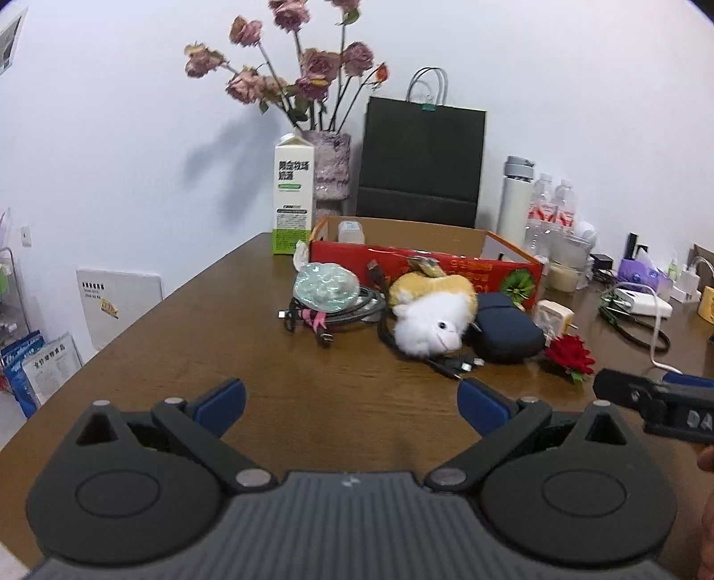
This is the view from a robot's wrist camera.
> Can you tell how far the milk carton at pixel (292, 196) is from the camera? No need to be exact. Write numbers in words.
fifty-five centimetres
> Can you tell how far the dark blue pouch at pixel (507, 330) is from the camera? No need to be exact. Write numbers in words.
thirty centimetres
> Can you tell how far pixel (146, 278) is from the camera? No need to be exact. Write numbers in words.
eighty-eight centimetres
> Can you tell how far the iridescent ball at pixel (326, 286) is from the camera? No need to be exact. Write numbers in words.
thirty-two centimetres
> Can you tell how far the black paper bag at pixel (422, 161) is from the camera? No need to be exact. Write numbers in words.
sixty-two centimetres
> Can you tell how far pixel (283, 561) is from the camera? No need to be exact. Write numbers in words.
four centimetres
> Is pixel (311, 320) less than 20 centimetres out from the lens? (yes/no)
no
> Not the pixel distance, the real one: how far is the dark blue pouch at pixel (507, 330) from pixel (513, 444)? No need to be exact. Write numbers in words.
twenty-six centimetres
